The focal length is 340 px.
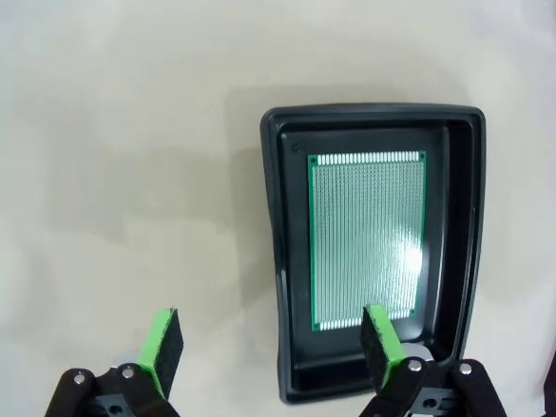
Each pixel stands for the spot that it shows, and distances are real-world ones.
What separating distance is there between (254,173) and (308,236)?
0.052 m

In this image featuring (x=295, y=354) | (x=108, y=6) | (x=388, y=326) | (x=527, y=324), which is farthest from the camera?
(x=527, y=324)

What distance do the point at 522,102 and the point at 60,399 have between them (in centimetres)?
32.2

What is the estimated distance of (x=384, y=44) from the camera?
0.194 metres

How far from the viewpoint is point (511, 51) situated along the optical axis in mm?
201

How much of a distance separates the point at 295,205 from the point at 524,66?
0.215m

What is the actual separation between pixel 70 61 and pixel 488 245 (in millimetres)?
326

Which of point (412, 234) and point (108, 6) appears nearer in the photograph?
point (108, 6)

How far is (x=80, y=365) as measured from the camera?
0.736 feet

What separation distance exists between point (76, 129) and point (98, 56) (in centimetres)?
4.8

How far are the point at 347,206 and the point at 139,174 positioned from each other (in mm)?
131

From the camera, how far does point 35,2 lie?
163mm

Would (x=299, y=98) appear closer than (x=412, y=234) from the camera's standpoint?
Yes

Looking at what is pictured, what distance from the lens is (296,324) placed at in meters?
0.226

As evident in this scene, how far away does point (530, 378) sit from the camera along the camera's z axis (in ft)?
0.925

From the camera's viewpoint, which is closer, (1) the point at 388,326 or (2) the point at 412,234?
(1) the point at 388,326

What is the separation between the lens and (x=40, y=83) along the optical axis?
0.582ft

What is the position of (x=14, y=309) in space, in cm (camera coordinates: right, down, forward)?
(-21.1, 8.1, 20.9)

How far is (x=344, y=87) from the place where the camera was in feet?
0.651

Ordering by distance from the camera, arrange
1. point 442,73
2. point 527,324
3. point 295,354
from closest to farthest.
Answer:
point 442,73 < point 295,354 < point 527,324

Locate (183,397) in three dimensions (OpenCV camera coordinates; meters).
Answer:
(-0.074, 0.151, 0.238)

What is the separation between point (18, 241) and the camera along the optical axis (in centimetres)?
19.8

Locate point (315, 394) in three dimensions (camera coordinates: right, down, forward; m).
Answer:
(0.026, 0.127, 0.210)
